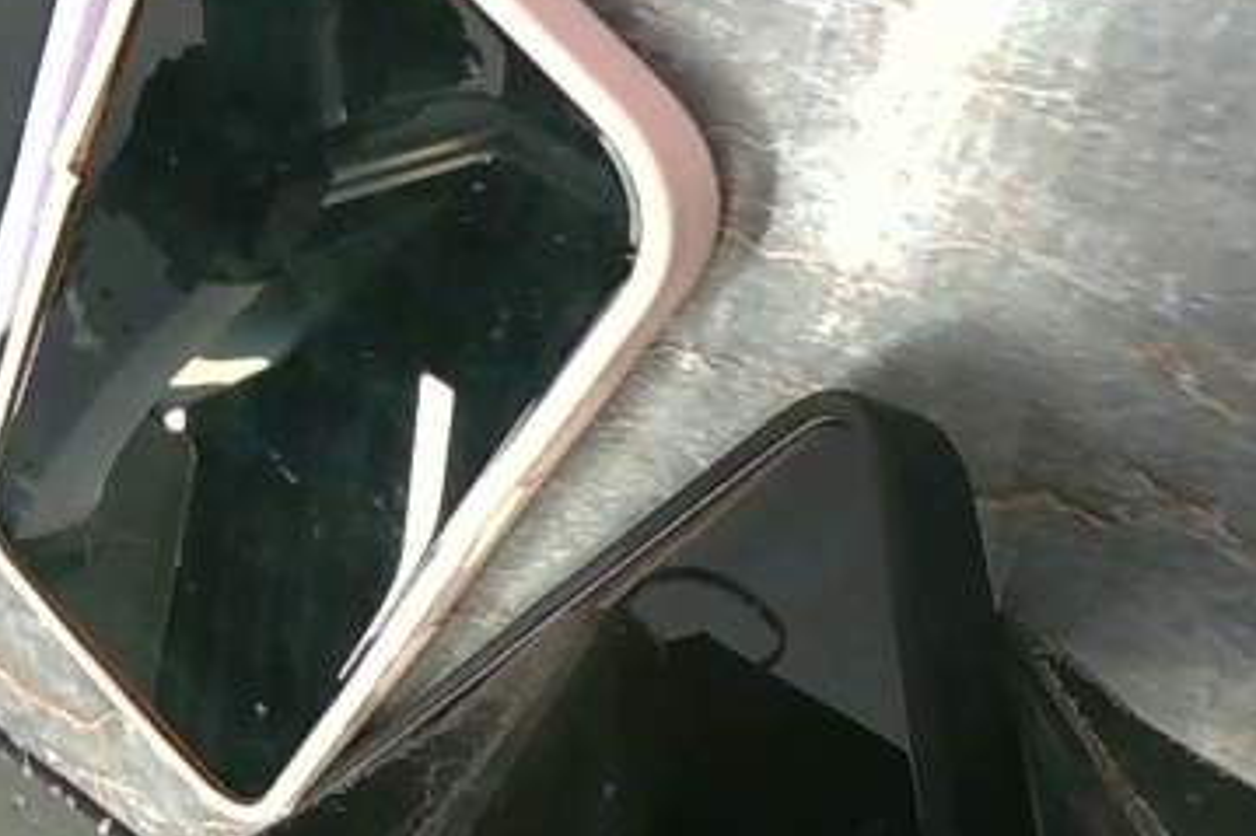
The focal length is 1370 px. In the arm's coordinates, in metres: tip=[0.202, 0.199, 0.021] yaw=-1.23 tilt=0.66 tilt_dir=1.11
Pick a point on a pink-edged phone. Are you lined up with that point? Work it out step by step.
Pink-edged phone: at (376, 218)
Going straight down, the gripper lands at: (797, 649)
Error right in the picture ≈ -0.054 m
Error up in the picture ≈ 0.042 m
Picture right, in the arm's axes = (cos(yaw), sin(yaw)) = (cos(-1.23), sin(-1.23)) = (0.334, -0.942)
Picture up, in the arm's axes = (-sin(yaw), cos(yaw)) = (0.942, 0.334)
Move = error right · picture right + error up · picture up = -0.054 · (0.334, -0.942) + 0.042 · (0.942, 0.334) = (0.022, 0.065) m
Target = tip + move = (0.202, 0.199) + (0.022, 0.065) = (0.224, 0.264) m
Distance to move = √(0.022² + 0.065²) = 0.069 m
Lined up (within 0.02 m)? 0.069 ≥ 0.02, so no
